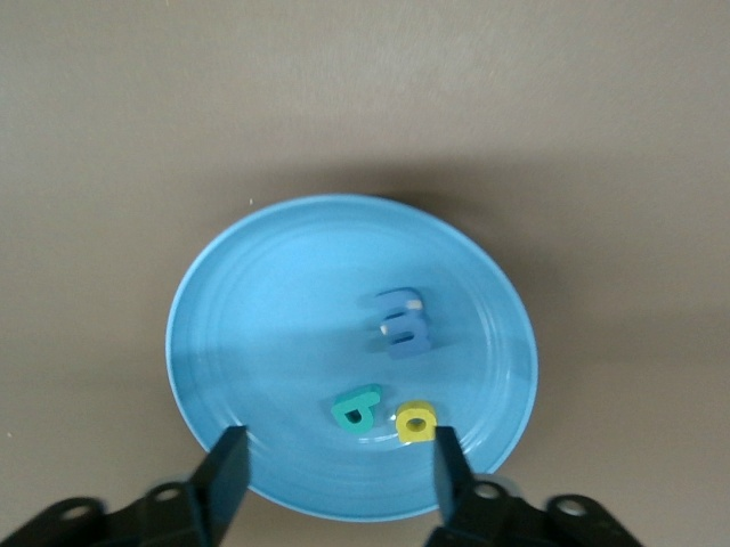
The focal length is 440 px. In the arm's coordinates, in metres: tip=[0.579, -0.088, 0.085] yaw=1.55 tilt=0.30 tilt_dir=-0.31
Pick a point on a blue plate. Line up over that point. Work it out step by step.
Blue plate: at (275, 335)
Where the gripper would land: (362, 334)
Error right in the picture: about -0.049 m
Error up in the picture: about -0.001 m
Picture right, in the arm's axes = (cos(yaw), sin(yaw)) = (cos(1.55), sin(1.55)) = (0.021, 1.000)
Picture up, in the arm's axes = (-sin(yaw), cos(yaw)) = (-1.000, 0.021)
Move = error right * picture right + error up * picture up = -0.049 * (0.021, 1.000) + (-0.001) * (-1.000, 0.021) = (0.000, -0.049) m
Goal = tip + move = (0.579, -0.088) + (0.000, -0.049) = (0.579, -0.137) m
Distance to move = sqrt(0.000^2 + (-0.049)^2) = 0.049 m
Lined up already (within 0.02 m)? 0.049 >= 0.02, so no
